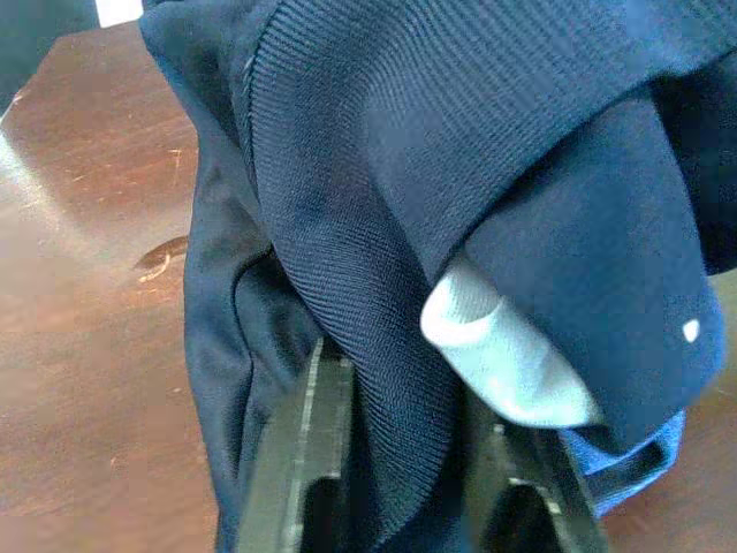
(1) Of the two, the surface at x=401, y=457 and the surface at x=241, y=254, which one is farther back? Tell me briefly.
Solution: Probably the surface at x=241, y=254.
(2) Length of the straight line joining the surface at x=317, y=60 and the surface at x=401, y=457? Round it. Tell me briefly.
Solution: Roughly 7 cm in a straight line.
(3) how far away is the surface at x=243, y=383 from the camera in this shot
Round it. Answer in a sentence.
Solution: The depth is 11 cm.
